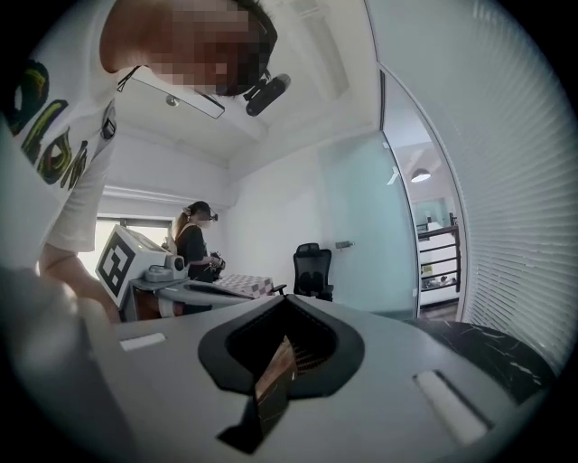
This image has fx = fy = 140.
Question: Which is nearest the camera out of point x=262, y=225 and point x=221, y=227? Tell me briefly.
Answer: Point x=262, y=225, by the look of it.

Question: Could you work out the distance between point x=221, y=227 and point x=184, y=177? Tell me briefly.
Answer: Close to 1.24 meters.

Question: From this vantage point, how far off is point x=296, y=202? Tell me briefly.
Answer: About 1.96 meters.

Question: How far back from the lens is point x=223, y=109? Tell me briefly.
Answer: Estimated at 1.33 meters.

